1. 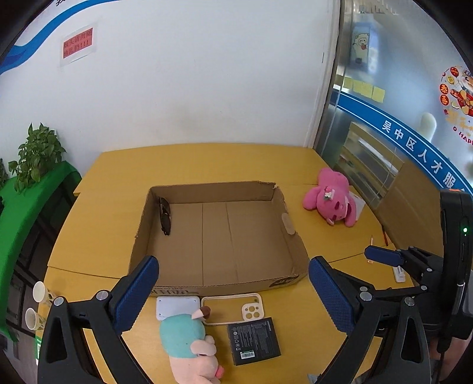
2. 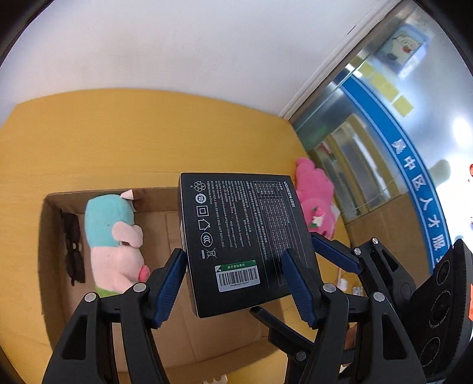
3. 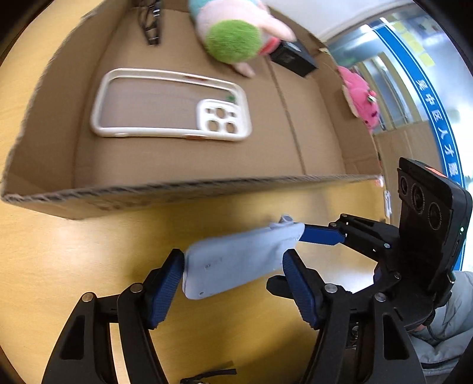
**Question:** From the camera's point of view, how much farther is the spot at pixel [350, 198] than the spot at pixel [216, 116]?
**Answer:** 15.4 cm.

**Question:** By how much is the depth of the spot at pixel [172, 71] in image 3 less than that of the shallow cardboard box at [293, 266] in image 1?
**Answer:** 31.4 cm.

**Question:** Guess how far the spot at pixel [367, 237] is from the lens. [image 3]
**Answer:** 13.3 cm.

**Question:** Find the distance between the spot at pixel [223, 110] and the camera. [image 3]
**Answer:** 18.3 cm.

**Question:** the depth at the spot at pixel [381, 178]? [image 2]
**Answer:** 52.2 cm.

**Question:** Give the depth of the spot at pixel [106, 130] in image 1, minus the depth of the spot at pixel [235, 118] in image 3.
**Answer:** 59.5 cm.

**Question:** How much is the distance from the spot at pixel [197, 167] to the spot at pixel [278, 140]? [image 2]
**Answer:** 39.3 cm.

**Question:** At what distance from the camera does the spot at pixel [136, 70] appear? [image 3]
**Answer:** 13.0 cm.

